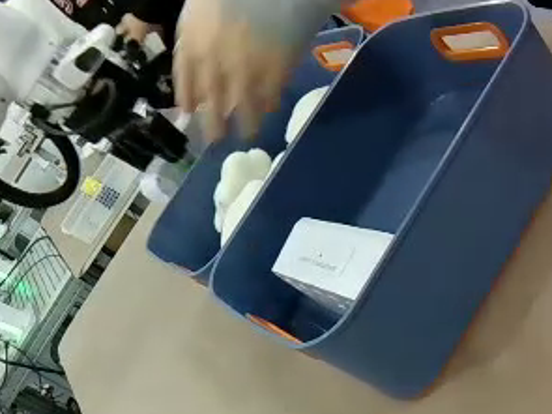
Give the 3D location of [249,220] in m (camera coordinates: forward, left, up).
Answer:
(0.546, 0.021, -0.010)

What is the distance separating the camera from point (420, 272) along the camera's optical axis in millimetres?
386

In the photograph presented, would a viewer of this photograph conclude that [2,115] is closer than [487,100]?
No

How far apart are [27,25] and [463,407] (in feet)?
1.939

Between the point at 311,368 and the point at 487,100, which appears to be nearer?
the point at 487,100

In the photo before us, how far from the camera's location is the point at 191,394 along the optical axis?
2.113 ft

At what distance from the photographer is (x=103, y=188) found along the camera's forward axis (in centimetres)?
199.8

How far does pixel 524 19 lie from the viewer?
1.322ft

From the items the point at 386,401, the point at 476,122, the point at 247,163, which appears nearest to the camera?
the point at 476,122

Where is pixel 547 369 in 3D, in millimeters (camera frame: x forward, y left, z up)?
(359, -156, -88)

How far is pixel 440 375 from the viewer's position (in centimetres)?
41.9

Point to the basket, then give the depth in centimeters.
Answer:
(474, 244), 40.4 centimeters

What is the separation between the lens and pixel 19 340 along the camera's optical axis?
1.868 m

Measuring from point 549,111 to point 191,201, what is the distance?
41.6 centimetres

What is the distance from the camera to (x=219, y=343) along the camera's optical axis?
0.660 meters

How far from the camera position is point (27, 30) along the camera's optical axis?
2.279ft

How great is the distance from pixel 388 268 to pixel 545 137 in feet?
0.492

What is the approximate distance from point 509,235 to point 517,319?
5.5cm
